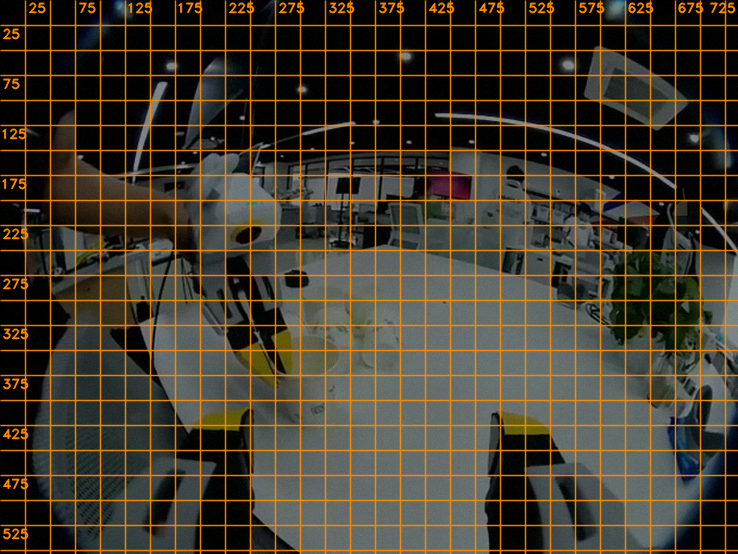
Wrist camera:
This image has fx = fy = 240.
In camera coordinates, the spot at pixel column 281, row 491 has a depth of 0.16m.
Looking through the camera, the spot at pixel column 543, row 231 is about 3.82m away.
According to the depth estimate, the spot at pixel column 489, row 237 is 1.07m from the camera.
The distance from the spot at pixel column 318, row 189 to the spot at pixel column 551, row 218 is 5.10m.
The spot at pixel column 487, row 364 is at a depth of 0.38m.
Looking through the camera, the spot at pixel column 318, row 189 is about 5.18m away.
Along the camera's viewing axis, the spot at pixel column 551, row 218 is 3.61m out.
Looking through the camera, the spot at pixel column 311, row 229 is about 5.12m away.
